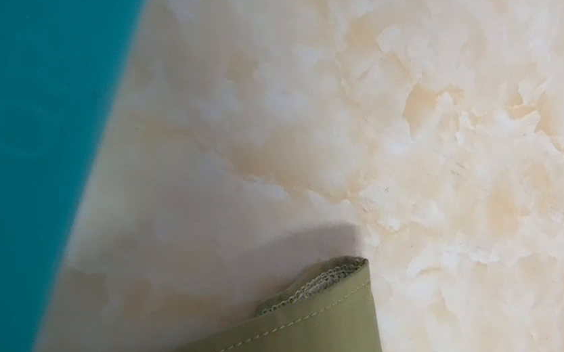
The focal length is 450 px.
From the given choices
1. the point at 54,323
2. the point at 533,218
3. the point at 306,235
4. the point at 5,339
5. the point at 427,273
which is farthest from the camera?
the point at 533,218

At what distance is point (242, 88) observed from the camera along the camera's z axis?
16.5cm

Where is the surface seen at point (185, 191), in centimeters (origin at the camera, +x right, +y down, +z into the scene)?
(-3.0, 0.5, 16.1)

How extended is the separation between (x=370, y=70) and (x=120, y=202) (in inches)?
4.01

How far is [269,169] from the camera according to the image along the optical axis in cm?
17.0

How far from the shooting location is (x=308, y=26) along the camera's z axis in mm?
172

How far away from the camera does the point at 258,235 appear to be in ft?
0.560

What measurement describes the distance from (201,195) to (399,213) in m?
0.084

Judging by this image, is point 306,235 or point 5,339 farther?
point 306,235

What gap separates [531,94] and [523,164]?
34 millimetres

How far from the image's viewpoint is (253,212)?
0.555 feet

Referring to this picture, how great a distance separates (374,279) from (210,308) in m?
0.069

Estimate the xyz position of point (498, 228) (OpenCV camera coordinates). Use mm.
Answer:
(111, 25, 215)

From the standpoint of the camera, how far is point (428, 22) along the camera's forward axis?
191mm

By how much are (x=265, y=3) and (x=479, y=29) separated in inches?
4.04

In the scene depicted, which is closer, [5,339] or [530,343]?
[5,339]

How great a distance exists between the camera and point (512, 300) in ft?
0.731

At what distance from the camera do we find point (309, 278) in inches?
6.98

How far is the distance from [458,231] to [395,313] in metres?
0.048

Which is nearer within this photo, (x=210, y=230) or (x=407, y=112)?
(x=210, y=230)

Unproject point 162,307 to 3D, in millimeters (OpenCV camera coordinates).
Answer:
(-38, 42, 161)

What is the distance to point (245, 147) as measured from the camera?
0.547 feet

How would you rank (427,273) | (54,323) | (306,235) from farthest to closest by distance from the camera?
(427,273) → (306,235) → (54,323)
